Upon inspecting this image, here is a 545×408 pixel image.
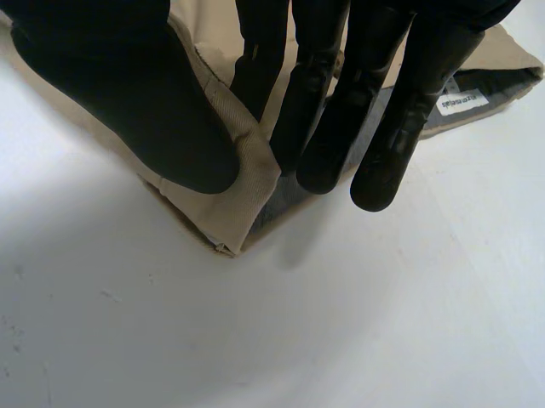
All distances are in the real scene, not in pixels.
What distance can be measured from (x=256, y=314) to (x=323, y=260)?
0.150 feet

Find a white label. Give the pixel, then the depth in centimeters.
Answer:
(464,102), 27.6 centimeters

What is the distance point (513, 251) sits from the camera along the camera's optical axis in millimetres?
239

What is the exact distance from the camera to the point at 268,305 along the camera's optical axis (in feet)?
0.52

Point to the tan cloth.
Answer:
(243, 170)

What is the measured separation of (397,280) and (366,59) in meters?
0.12

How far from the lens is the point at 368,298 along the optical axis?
0.18 meters

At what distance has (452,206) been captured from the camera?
229 mm

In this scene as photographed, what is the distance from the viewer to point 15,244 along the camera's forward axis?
131 millimetres

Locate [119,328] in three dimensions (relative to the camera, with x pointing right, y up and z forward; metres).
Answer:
(-0.060, -0.051, 0.134)

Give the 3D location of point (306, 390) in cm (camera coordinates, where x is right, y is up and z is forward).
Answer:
(1.7, -8.6, 15.2)

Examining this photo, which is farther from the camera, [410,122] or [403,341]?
[403,341]

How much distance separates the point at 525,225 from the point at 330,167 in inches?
8.61

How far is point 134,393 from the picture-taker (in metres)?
0.13

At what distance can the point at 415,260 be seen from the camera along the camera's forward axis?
0.20 meters

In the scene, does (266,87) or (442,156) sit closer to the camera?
(266,87)

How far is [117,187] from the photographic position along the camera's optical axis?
15.2 cm

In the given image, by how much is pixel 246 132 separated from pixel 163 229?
67mm

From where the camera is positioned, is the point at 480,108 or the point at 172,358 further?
the point at 480,108
